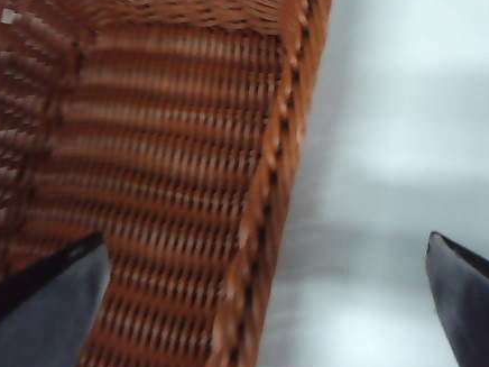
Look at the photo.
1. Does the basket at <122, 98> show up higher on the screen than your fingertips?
Yes.
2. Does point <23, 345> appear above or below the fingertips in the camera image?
Below.
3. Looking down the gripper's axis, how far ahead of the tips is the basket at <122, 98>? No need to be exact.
Approximately 7 inches.
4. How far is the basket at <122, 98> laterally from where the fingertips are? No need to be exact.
Left 3 inches.
